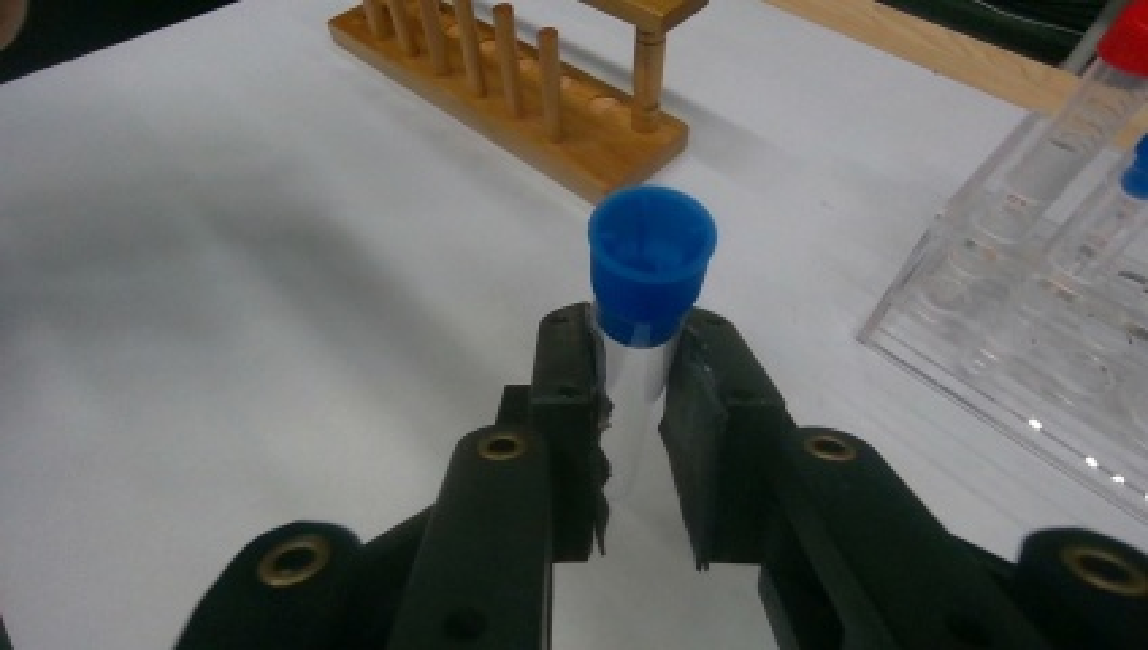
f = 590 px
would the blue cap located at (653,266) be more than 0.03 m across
No
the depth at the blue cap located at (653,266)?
0.074 m
